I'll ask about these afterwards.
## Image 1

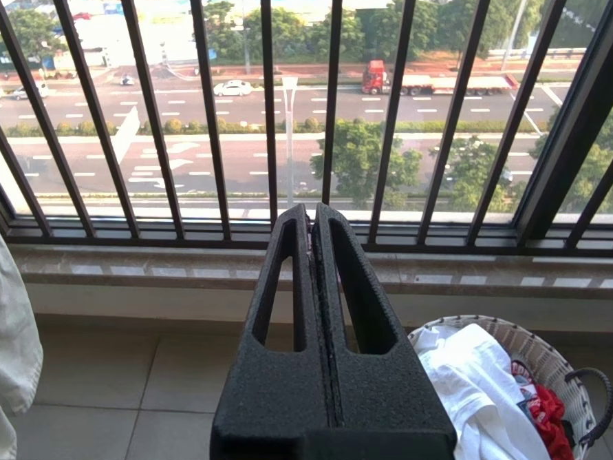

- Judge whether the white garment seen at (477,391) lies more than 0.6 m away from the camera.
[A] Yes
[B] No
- [A] Yes
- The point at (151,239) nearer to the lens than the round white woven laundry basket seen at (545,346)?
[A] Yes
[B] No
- [B] No
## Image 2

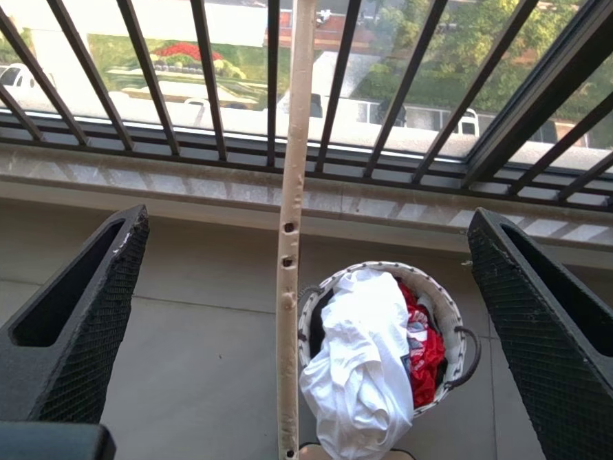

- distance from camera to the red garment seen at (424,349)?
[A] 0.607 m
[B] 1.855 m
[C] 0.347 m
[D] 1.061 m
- [D] 1.061 m
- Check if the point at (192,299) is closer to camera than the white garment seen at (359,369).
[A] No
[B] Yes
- [A] No
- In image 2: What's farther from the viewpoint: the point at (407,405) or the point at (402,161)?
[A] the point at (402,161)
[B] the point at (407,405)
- [A] the point at (402,161)
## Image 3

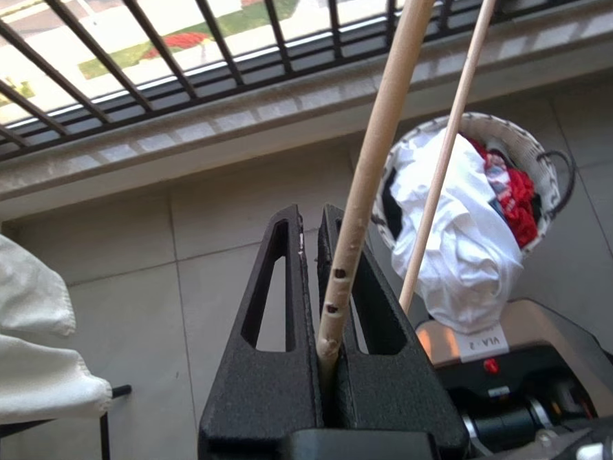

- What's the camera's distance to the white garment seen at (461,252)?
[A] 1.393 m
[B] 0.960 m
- [B] 0.960 m
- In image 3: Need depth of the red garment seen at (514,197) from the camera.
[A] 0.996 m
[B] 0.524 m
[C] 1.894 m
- [A] 0.996 m
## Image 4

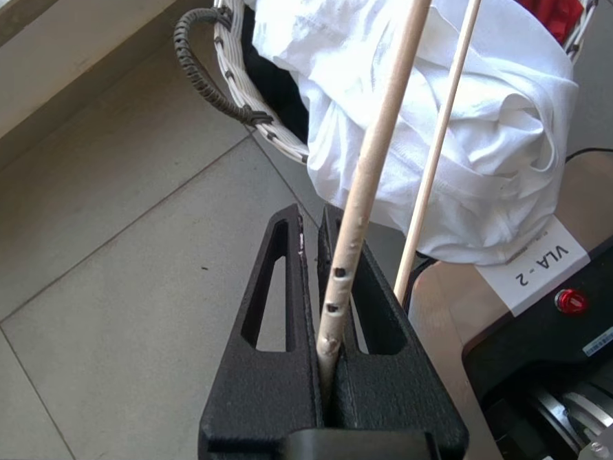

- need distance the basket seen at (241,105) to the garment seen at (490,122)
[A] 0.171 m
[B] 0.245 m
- [B] 0.245 m
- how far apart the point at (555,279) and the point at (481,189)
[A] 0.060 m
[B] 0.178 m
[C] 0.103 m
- [B] 0.178 m
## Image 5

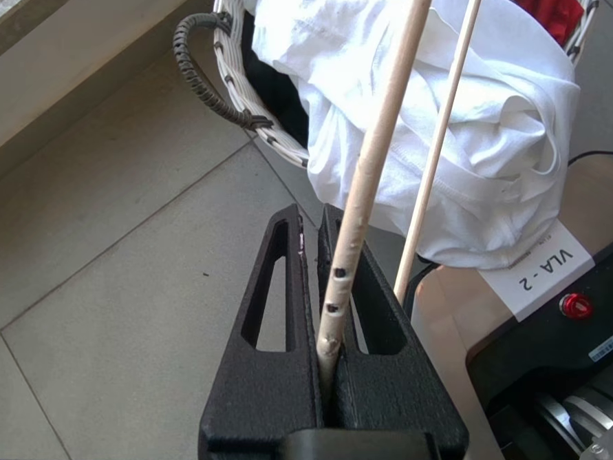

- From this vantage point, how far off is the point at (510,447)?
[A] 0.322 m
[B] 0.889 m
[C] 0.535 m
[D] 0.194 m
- [C] 0.535 m
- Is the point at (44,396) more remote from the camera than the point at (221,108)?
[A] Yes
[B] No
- [A] Yes
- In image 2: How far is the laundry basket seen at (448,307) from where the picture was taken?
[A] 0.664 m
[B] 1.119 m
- [B] 1.119 m
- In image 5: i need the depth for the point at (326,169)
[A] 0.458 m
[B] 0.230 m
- [A] 0.458 m
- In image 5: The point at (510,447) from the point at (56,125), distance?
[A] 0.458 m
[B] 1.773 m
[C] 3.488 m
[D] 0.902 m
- [D] 0.902 m
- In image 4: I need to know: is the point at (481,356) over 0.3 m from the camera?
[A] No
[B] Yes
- [B] Yes
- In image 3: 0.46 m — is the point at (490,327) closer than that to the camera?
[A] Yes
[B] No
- [B] No
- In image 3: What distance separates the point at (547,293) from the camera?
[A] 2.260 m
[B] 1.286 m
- [B] 1.286 m
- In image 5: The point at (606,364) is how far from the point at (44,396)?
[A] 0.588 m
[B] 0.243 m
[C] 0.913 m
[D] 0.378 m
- [C] 0.913 m
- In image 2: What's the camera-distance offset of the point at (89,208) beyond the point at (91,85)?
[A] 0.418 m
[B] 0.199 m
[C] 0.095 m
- [A] 0.418 m
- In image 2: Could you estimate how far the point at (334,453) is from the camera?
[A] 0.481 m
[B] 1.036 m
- [B] 1.036 m
